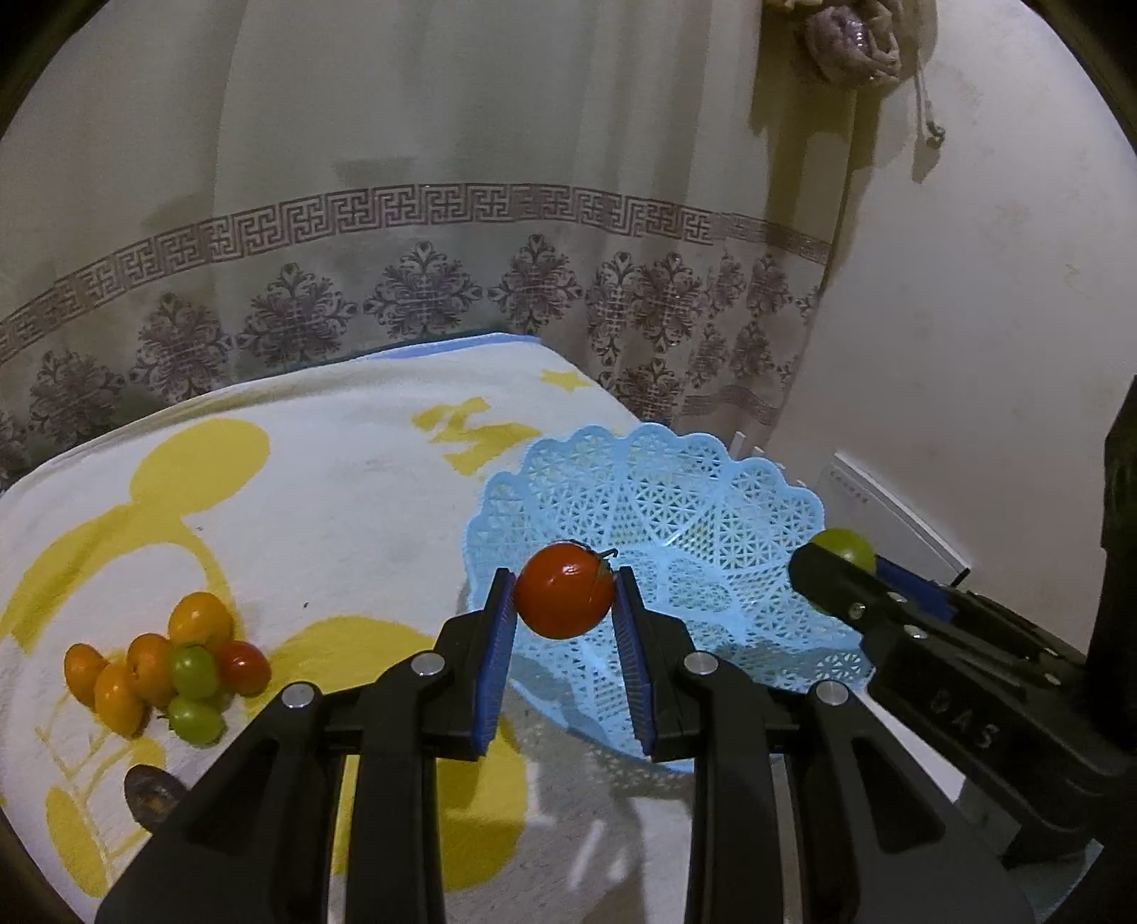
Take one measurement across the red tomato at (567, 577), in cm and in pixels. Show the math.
Physical size ≈ 2.8 cm
Edge pixels: (554, 640), (576, 541)
Size in pixels = √((576 - 554)² + (640 - 541)²) = 101 px
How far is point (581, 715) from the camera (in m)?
0.14
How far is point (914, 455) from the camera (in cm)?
68.6
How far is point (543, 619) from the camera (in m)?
0.11
